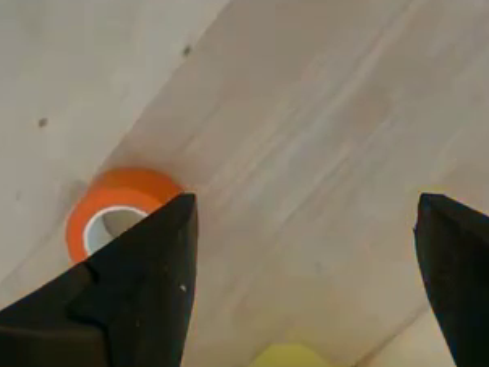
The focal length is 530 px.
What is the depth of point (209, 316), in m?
0.305
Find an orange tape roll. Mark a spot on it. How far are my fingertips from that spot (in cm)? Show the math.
Where the fingertips would meet: at (302, 210), depth ≈ 11.0 cm
Orange tape roll: at (131, 191), depth ≈ 25.5 cm
Forward = object depth - fingertip depth = 25.5 - 11.0 = 14.5 cm
Right of the fingertips ≈ -6.9 cm
Down from the fingertips ≈ 1.7 cm
Distance = sqrt(forward^2 + right^2 + down^2) = sqrt(14.5^2 + (-6.9)^2 + 1.7^2) = 16.1 cm
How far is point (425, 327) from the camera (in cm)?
29.9
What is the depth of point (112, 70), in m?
0.257
